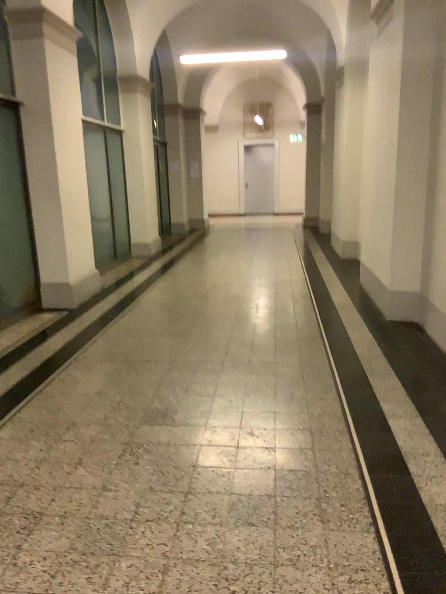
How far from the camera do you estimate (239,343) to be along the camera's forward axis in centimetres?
418

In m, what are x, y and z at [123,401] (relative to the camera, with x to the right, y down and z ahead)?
(-0.64, 0.72, 3.18)

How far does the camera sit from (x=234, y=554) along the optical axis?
74.1 inches

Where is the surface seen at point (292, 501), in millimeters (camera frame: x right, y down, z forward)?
(312, 932, 2172)

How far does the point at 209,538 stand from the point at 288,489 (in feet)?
1.51

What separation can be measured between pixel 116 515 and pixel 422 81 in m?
4.12

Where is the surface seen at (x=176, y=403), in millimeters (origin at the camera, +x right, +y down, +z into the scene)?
(-290, 722, 3131)

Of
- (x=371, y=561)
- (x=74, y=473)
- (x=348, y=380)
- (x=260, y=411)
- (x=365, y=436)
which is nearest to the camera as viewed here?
(x=371, y=561)

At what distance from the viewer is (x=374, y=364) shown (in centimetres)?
366

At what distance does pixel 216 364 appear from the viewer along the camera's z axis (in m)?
3.75

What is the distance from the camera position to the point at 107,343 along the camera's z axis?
428cm

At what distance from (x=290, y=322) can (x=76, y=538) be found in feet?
10.0

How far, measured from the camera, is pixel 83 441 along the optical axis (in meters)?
2.72

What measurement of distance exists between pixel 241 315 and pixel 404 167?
6.78 ft

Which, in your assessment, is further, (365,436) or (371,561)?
(365,436)

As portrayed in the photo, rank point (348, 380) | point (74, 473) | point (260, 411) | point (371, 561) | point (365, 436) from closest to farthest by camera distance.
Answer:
point (371, 561) → point (74, 473) → point (365, 436) → point (260, 411) → point (348, 380)

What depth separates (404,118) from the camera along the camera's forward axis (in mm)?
4363

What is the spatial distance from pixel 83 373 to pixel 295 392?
1.56 meters

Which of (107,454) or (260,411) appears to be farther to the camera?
(260,411)

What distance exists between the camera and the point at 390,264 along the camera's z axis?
4762mm

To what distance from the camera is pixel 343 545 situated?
1.91 meters

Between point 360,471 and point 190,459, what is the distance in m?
0.84
